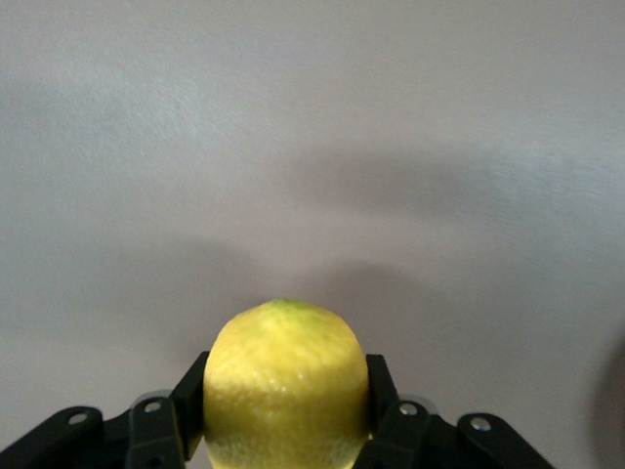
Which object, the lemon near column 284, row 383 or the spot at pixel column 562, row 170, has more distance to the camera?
the spot at pixel column 562, row 170

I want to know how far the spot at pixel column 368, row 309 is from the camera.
approximately 22.4 cm

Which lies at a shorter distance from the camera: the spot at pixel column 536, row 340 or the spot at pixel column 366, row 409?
the spot at pixel column 366, row 409

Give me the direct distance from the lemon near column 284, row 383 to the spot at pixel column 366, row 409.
approximately 3.4 cm

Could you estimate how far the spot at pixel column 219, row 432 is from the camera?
approximately 12.1 cm

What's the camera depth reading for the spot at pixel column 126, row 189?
approximately 21.0 cm

